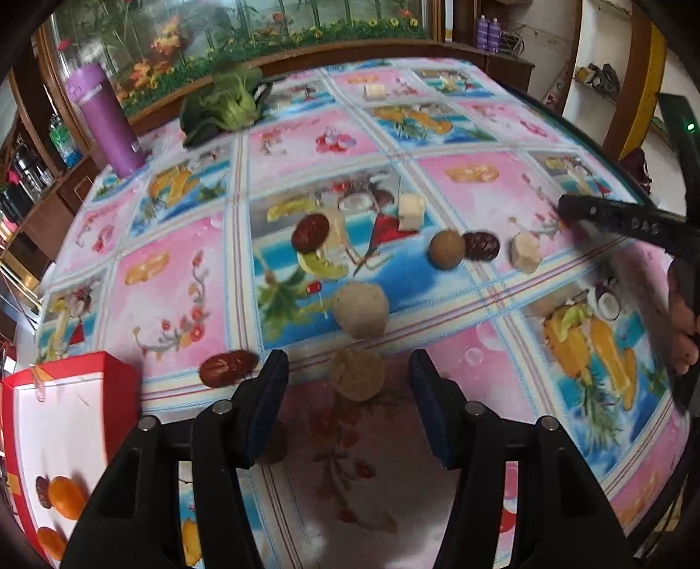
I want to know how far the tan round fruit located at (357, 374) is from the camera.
Measured from the camera, the tan round fruit located at (357, 374) is 115 millimetres away.
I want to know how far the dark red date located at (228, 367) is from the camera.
Measured from the camera, the dark red date located at (228, 367) is 122 millimetres away.
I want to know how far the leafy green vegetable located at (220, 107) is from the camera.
Measured from the camera, the leafy green vegetable located at (220, 107) is 250 millimetres away.
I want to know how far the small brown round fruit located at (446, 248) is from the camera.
Measured from the camera, the small brown round fruit located at (446, 248) is 142 millimetres away.
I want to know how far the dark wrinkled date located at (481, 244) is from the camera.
Measured from the camera, the dark wrinkled date located at (481, 244) is 145 millimetres away.
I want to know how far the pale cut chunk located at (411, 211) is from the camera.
Measured from the camera, the pale cut chunk located at (411, 211) is 156 millimetres away.
